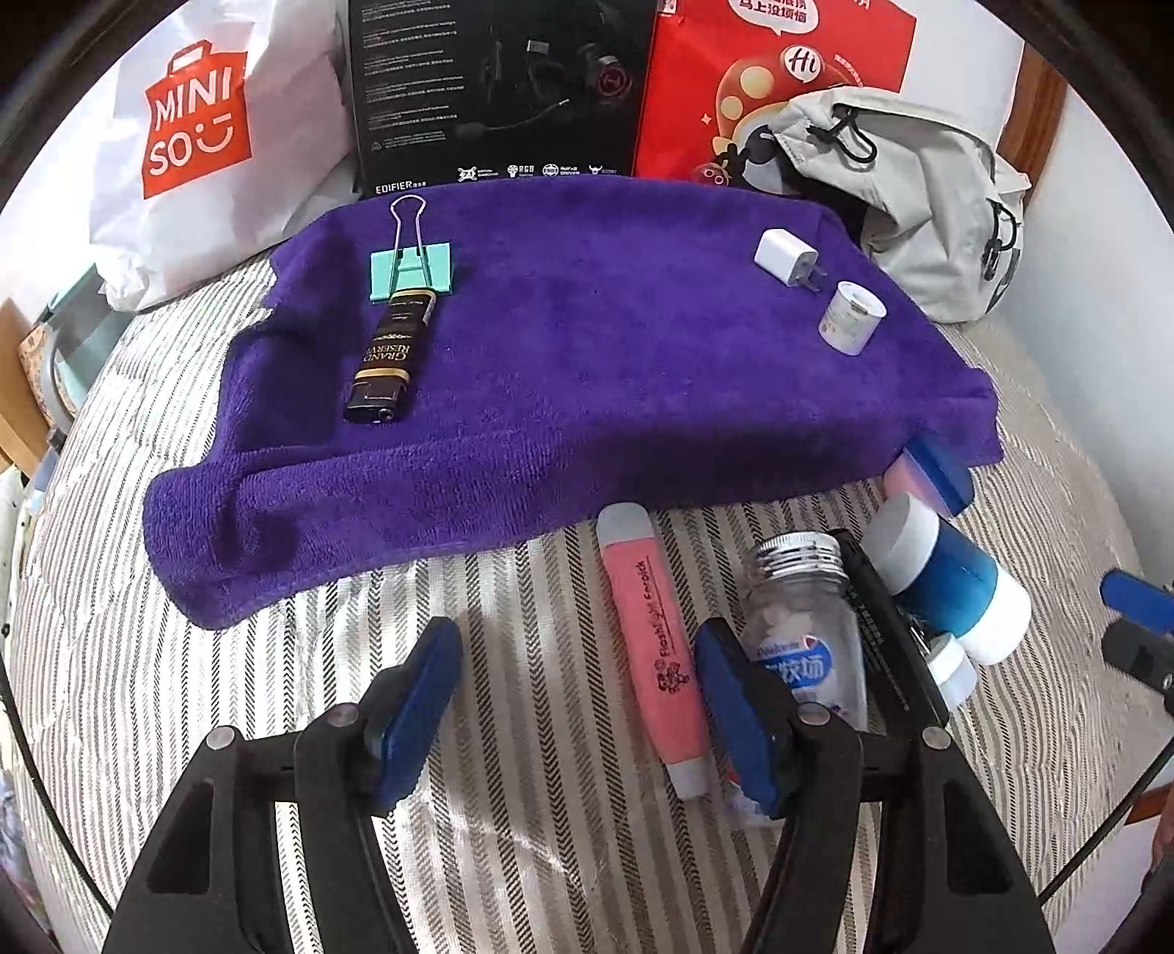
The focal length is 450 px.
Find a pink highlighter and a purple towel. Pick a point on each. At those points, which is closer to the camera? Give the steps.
Pink highlighter: at (657, 646), depth ~ 11.6 cm
Purple towel: at (588, 368), depth ~ 17.5 cm
Compare the depths: 11.6 < 17.5
Closer: pink highlighter
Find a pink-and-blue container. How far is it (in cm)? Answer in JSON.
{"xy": [929, 478], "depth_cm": 13.5}
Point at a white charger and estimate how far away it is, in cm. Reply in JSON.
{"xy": [786, 257], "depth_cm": 21.7}
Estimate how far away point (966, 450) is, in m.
0.165
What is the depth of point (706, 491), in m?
0.141
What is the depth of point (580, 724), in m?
0.114
